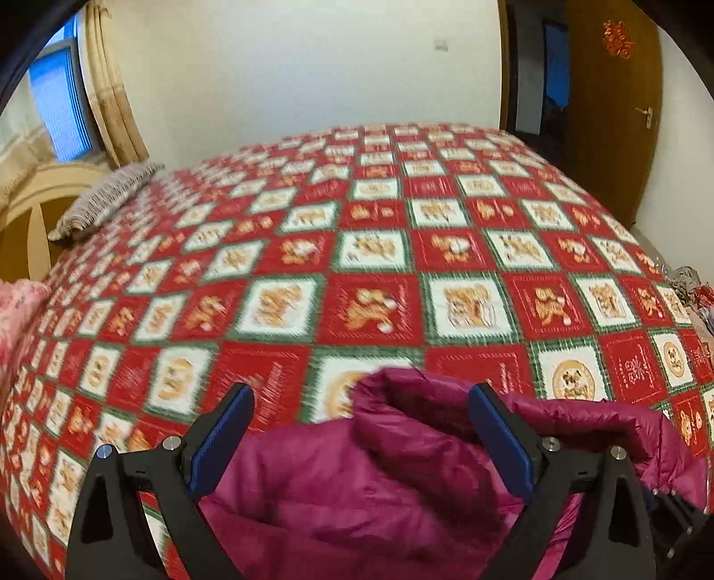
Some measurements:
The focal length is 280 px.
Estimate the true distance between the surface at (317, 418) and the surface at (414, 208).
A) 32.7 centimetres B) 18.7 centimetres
A
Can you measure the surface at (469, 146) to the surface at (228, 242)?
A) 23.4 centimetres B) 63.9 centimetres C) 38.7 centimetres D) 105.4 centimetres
B
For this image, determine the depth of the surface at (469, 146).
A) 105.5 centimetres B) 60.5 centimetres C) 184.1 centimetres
B
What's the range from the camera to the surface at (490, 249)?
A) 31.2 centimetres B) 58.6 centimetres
A
